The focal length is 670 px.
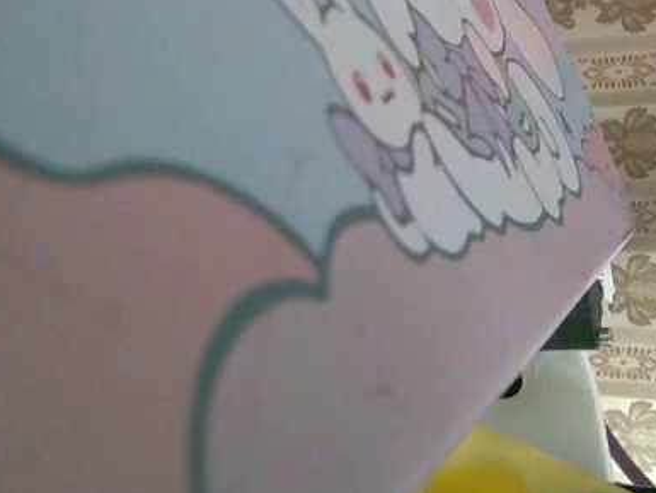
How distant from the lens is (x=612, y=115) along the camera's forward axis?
25.01 inches

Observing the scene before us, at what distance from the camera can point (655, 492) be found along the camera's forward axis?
0.173 m

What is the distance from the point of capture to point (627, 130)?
63.1 centimetres

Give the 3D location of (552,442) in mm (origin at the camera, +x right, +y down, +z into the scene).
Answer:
(63, 54, 190)

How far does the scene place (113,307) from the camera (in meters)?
0.044

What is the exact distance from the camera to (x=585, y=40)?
640 millimetres

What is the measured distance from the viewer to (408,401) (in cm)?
6.4

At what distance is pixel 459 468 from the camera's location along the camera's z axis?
0.240 feet

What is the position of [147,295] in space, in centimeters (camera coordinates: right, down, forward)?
(-1.3, 0.3, 4.6)

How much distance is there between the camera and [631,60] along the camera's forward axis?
62.5 cm

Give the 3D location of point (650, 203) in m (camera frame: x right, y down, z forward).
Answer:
(0.304, -0.041, 0.629)

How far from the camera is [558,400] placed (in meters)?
0.189

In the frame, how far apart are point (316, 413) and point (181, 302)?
0.015m
